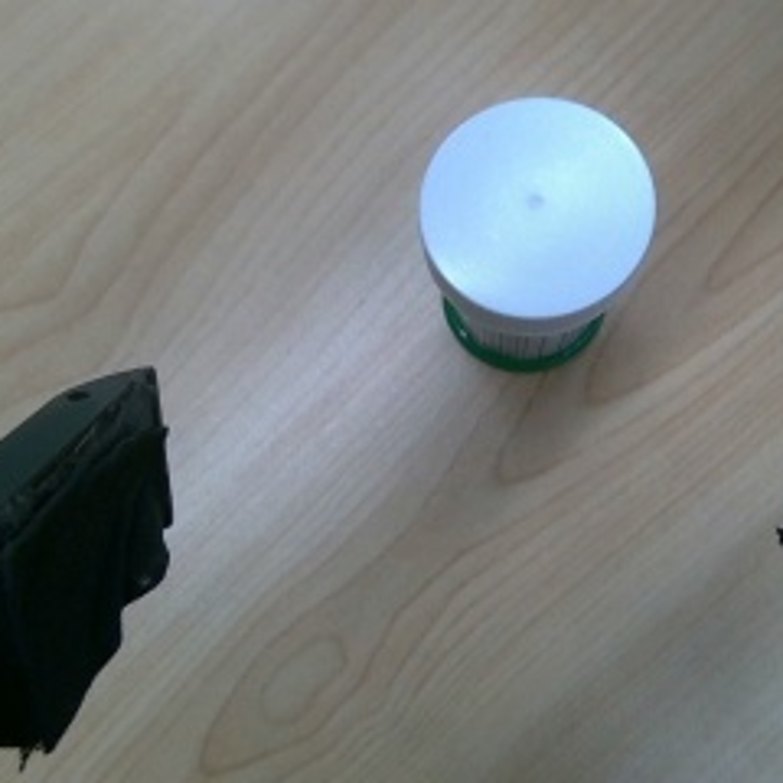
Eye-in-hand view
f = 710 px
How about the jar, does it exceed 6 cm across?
No.
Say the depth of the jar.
11.9 cm.
